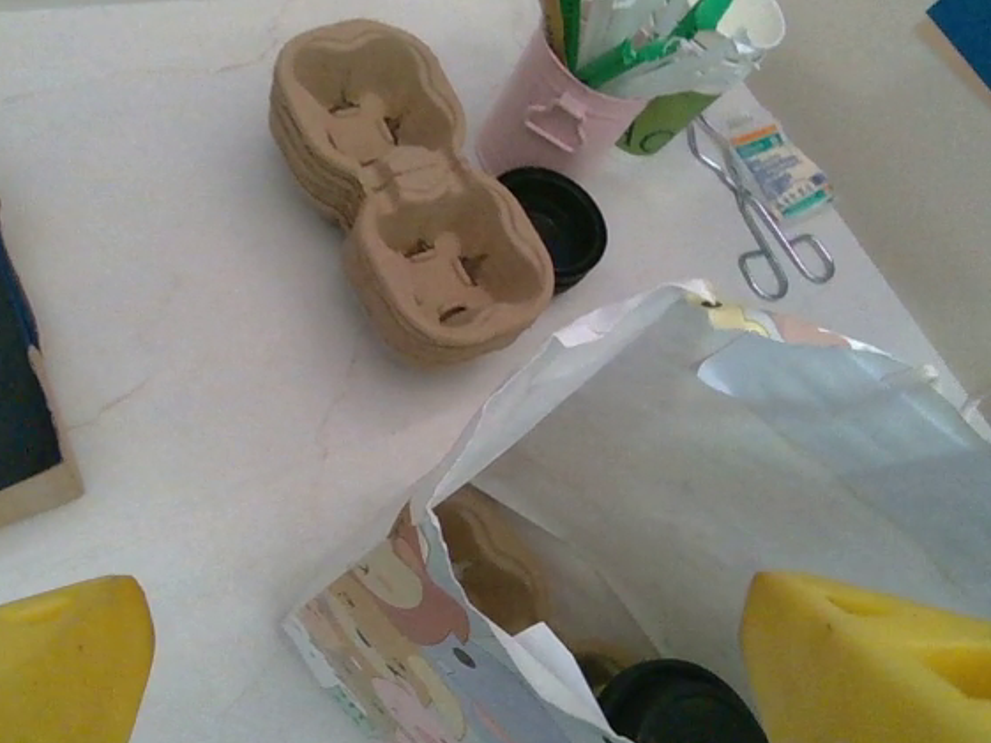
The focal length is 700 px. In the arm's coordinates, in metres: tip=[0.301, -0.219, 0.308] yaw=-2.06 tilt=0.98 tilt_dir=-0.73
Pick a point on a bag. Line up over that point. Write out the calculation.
Bag: pixel (686, 445)
Where the gripper would land: (245, 690)
Error right in the picture ≈ 0.135 m
Error up in the picture ≈ 0.076 m
Picture right, in the arm's axes = (cos(yaw), sin(yaw)) = (cos(-2.06), sin(-2.06)) = (-0.470, -0.883)
Picture up, in the arm's axes = (-sin(yaw), cos(yaw)) = (0.883, -0.470)
Move = error right · picture right + error up · picture up = 0.135 · (-0.470, -0.883) + 0.076 · (0.883, -0.470) = (0.004, -0.155) m
New position = tip + move = (0.301, -0.219) + (0.004, -0.155) = (0.305, -0.374) m
Distance to move = √(0.004² + (-0.155)²) = 0.155 m
Already lined up (within 0.02 m)? 0.155 ≥ 0.02, so no
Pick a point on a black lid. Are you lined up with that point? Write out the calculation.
Black lid: pixel (564, 212)
Where the gripper would land: (245, 690)
Error right in the picture ≈ 0.183 m
Error up in the picture ≈ 0.308 m
Picture right, in the arm's axes = (cos(yaw), sin(yaw)) = (cos(-2.06), sin(-2.06)) = (-0.470, -0.883)
Picture up, in the arm's axes = (-sin(yaw), cos(yaw)) = (0.883, -0.470)
Move = error right · picture right + error up · picture up = 0.183 · (-0.470, -0.883) + 0.308 · (0.883, -0.470) = (0.186, -0.306) m
New position = tip + move = (0.301, -0.219) + (0.186, -0.306) = (0.487, -0.525) m
Distance to move = √(0.186² + (-0.306)²) = 0.358 m
Lined up (within 0.02 m)? 0.358 ≥ 0.02, so no
